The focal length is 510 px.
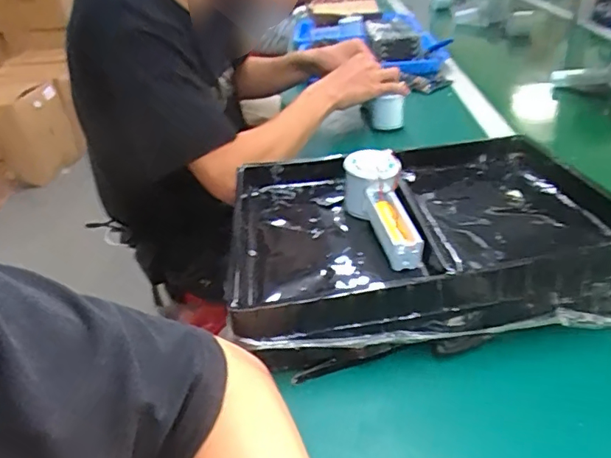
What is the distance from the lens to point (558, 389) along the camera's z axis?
0.39 m

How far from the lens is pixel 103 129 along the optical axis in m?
0.88

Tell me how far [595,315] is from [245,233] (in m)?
0.34

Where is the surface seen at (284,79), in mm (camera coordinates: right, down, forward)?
(-42, -313, 1077)

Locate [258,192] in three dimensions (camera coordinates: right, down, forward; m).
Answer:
(-0.058, -0.045, 0.636)

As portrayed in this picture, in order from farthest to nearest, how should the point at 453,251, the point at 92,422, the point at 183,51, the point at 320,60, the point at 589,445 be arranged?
the point at 320,60 → the point at 183,51 → the point at 453,251 → the point at 589,445 → the point at 92,422

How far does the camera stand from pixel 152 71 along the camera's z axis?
758mm

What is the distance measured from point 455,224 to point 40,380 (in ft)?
1.34

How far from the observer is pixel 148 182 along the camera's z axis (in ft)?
2.98

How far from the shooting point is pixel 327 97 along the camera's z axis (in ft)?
2.65

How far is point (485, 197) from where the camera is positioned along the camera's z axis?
0.57 m

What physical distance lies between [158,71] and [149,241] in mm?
340

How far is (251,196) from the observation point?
63.4 centimetres

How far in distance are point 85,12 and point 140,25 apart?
0.10 meters

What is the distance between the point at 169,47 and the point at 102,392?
0.55 m

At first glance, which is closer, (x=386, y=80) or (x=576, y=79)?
(x=386, y=80)

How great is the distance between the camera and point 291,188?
0.64 metres

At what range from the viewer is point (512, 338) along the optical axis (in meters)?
0.43

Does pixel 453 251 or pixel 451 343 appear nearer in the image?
pixel 451 343

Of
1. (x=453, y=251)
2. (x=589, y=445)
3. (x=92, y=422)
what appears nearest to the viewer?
(x=92, y=422)

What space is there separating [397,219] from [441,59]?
28.53 inches

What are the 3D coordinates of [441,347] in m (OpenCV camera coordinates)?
(0.115, 0.100, 0.427)

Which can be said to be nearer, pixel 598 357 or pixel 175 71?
pixel 598 357
